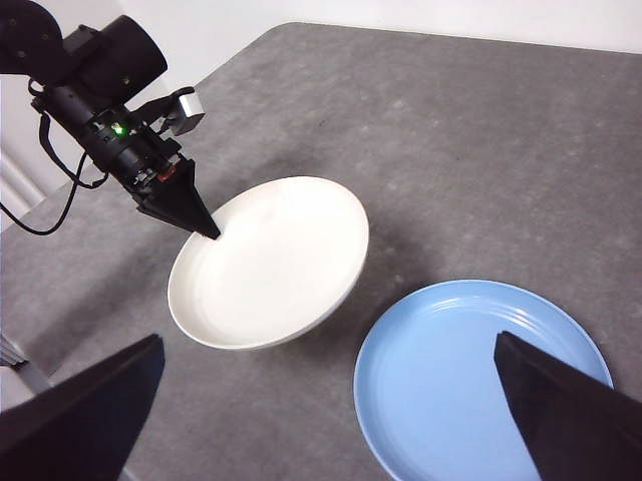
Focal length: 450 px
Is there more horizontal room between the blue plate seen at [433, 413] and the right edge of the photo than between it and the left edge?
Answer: no
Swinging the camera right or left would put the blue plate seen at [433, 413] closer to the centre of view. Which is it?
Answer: right
